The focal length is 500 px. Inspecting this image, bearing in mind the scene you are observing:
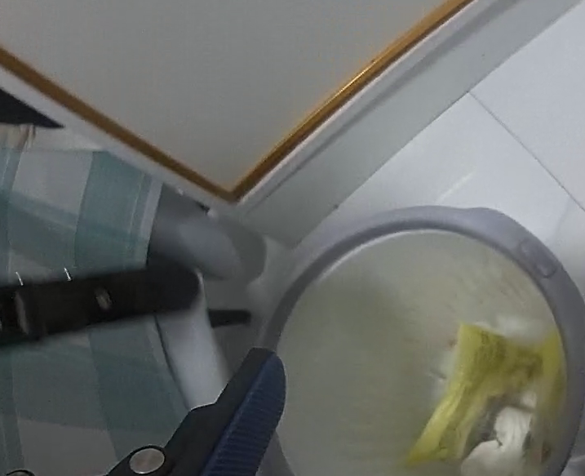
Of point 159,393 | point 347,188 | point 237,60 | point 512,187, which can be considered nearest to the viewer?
point 159,393

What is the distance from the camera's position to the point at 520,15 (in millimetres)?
490

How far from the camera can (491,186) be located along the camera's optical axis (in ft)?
1.662

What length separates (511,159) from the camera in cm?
49.9

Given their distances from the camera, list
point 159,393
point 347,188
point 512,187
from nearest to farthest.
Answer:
point 159,393, point 512,187, point 347,188

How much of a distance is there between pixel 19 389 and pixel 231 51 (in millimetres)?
324

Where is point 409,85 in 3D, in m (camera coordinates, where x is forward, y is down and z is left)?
(0.524, -0.168, -0.124)

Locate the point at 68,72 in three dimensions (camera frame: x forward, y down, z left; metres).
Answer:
(0.388, -0.135, 0.201)

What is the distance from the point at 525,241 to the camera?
0.787ft

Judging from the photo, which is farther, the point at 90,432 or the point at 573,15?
the point at 573,15

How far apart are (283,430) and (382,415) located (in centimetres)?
11.2

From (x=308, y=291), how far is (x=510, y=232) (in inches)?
5.32

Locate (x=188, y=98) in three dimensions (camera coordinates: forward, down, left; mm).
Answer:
(455, -127, 102)

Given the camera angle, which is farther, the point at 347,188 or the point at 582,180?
the point at 347,188

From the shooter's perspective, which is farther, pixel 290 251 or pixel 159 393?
pixel 290 251

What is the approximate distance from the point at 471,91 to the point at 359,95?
15.6cm

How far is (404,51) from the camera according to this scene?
19.06 inches

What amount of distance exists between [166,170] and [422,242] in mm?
297

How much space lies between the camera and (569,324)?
21.0 centimetres

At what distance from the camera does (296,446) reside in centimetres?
30.5

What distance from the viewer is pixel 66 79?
392 mm

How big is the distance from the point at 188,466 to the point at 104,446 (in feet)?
0.950

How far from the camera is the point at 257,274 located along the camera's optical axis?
679mm
